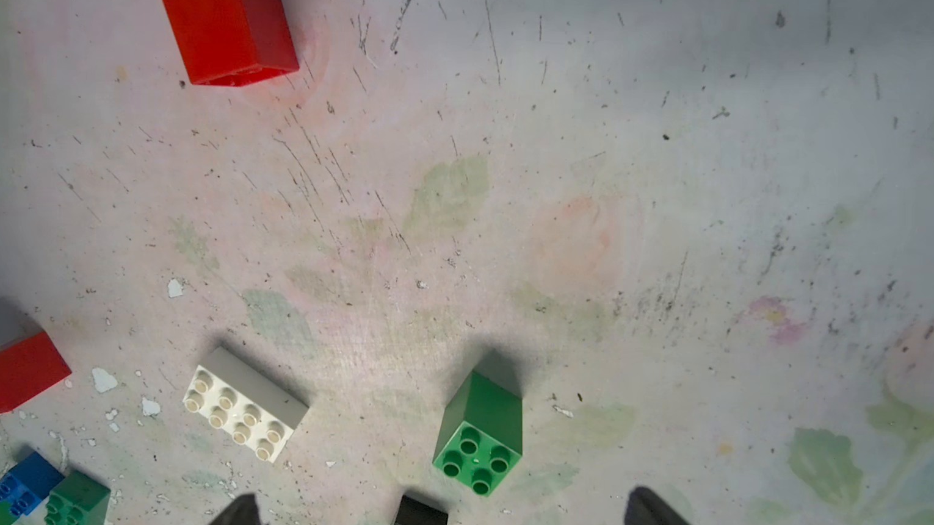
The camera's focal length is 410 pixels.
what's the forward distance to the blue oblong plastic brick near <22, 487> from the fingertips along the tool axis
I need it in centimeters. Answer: 14.3 cm.
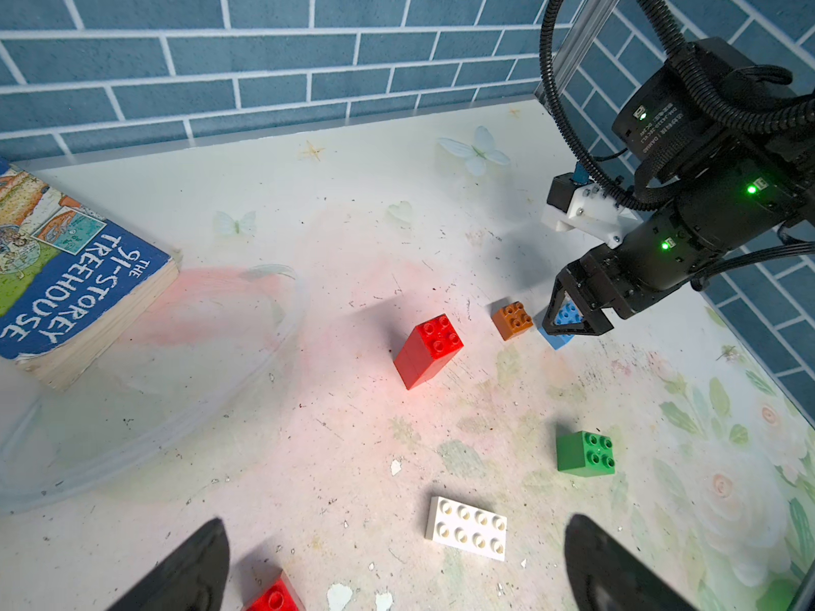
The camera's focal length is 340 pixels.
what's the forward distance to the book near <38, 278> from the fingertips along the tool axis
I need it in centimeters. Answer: 19.5 cm.
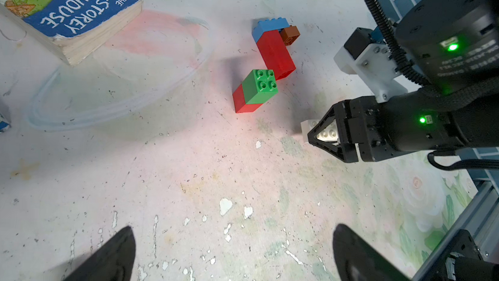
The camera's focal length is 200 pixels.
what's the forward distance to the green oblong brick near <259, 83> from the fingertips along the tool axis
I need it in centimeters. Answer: 18.8 cm.
